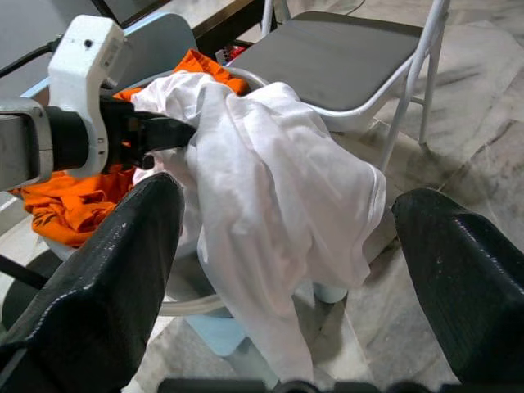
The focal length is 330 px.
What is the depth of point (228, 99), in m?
0.33
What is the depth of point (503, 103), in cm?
104.7
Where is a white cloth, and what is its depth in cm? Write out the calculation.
Pixel: (286, 205)
Edge pixels: (199, 254), (343, 149)
Apparent size = √((343 - 199)² + (254 - 149)²) = 178 px
Physical size ≈ 18.0 cm
Depth = focal length · physical size / apparent size = 330 · 18.0 / 178 = 33.4 cm
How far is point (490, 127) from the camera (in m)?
1.01
